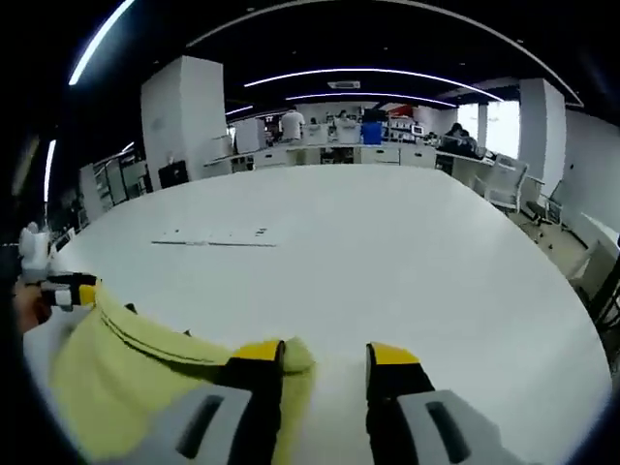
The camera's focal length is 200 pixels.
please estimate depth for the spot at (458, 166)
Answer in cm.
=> 238.9
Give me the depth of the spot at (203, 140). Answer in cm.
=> 229.3
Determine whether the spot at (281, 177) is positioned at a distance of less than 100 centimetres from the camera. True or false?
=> True
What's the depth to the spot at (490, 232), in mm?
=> 244
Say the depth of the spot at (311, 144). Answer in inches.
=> 76.7
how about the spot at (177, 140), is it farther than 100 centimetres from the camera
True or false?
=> True
